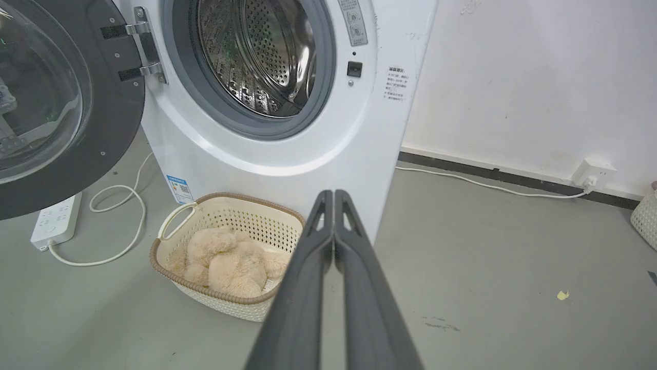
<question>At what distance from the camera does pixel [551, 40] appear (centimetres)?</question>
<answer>about 68.3 centimetres</answer>
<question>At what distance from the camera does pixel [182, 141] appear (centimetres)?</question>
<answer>about 59.3 centimetres</answer>
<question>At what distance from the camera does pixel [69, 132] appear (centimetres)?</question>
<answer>about 43.1 centimetres</answer>
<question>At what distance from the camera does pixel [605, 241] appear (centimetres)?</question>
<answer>about 75.3 centimetres</answer>
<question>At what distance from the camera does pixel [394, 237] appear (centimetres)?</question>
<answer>about 75.4 centimetres</answer>
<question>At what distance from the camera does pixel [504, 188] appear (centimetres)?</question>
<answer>about 93.7 centimetres</answer>
